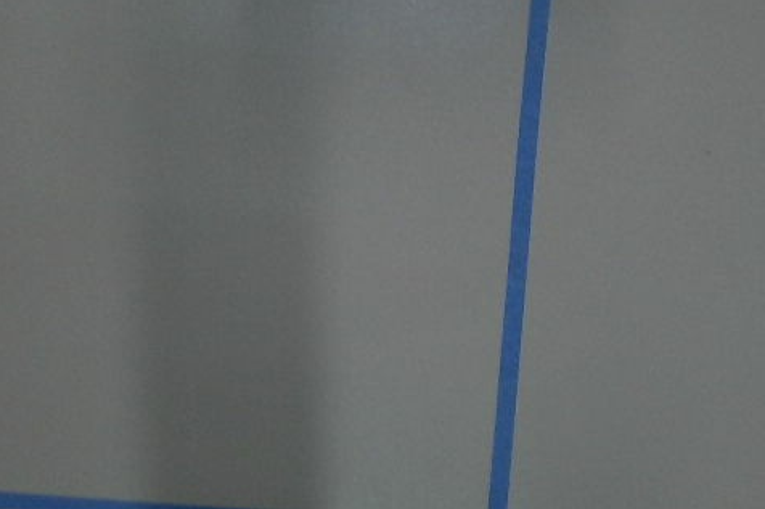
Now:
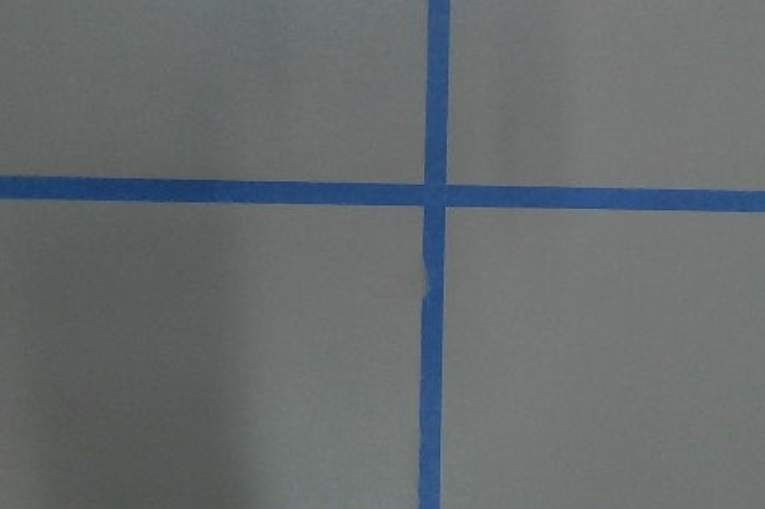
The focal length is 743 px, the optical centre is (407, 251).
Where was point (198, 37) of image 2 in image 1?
[299, 393]
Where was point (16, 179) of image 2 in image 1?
[145, 506]
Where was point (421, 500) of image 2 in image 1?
out of view
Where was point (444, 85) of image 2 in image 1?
[508, 440]
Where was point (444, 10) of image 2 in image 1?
[511, 375]
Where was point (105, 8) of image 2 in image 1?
[224, 367]
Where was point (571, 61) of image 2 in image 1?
[623, 423]
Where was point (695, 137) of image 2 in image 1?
[732, 493]
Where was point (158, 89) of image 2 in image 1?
[264, 435]
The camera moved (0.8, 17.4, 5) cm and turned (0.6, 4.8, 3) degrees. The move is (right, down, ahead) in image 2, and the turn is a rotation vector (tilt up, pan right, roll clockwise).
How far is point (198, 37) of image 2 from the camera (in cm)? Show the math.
In image 1: (299, 393)
Lens distortion: small
With the camera's turn undone = (299, 393) rotated by (-0.6, -4.8, -3) degrees = (242, 411)
Disparity in y = 411 - 37 = 374 px
Pixels from centre = 411 - 251 = 160 px
Depth = (focal length * move down - pixels from centre * move ahead) / disparity = (743 * 17.4 - 160 * 5) / 374 = (12928.2 - 800) / 374 = 12128.2 / 374 = 32.4 cm
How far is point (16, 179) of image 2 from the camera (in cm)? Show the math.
In image 1: (145, 506)
Lens distortion: small
With the camera's turn undone = (145, 506) rotated by (-0.6, -4.8, -3) degrees = (86, 539)
Disparity in y = 539 - 179 = 360 px
Pixels from centre = 539 - 251 = 288 px
Depth = (focal length * move down - pixels from centre * move ahead) / disparity = (743 * 17.4 - 288 * 5) / 360 = (12928.2 - 1440) / 360 = 11488.2 / 360 = 31.9 cm
